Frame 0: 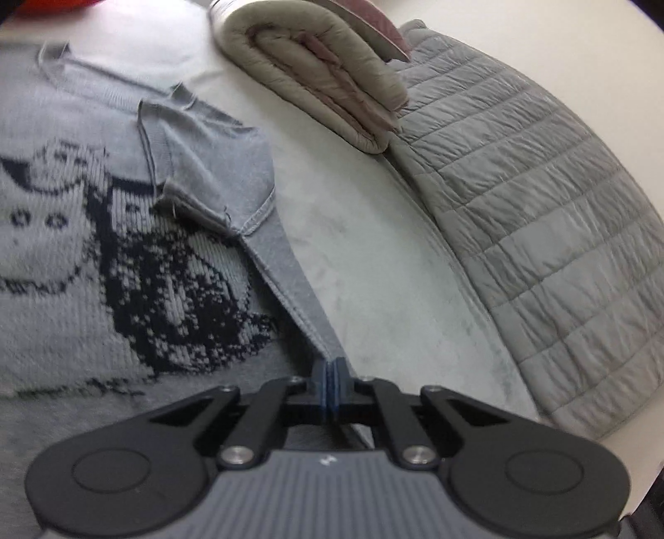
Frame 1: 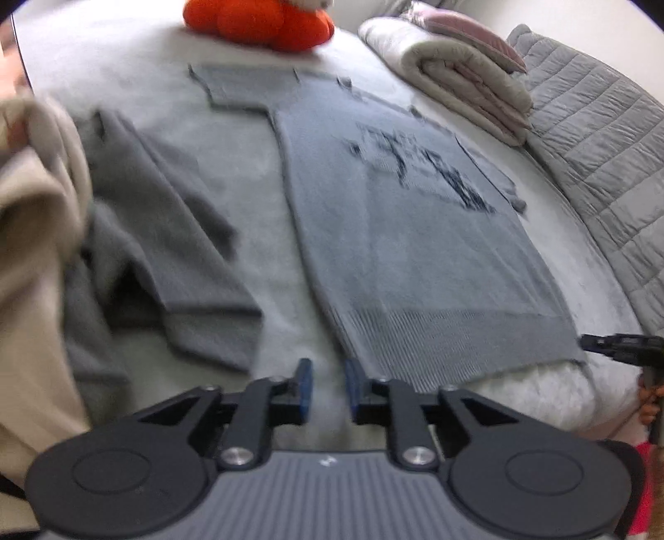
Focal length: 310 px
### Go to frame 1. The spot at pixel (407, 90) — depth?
671 millimetres.

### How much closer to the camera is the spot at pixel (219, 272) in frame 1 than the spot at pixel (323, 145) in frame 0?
392 millimetres.

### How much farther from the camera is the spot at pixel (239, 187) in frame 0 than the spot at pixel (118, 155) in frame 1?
110 millimetres.

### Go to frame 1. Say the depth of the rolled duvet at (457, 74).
721 millimetres.

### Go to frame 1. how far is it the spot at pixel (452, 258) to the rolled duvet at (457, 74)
829 millimetres.

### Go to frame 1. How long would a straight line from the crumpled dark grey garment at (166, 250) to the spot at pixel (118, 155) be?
66 millimetres.

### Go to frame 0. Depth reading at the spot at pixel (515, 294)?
601 millimetres.

